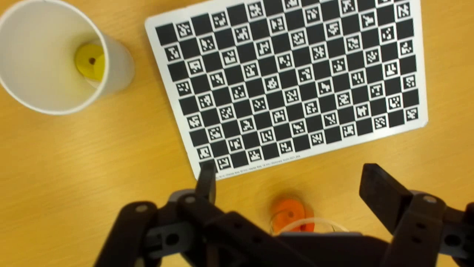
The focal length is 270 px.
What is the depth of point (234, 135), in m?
0.33
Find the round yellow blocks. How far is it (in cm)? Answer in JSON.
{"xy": [84, 63], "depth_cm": 29.7}
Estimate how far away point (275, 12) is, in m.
0.29
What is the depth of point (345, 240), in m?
0.09
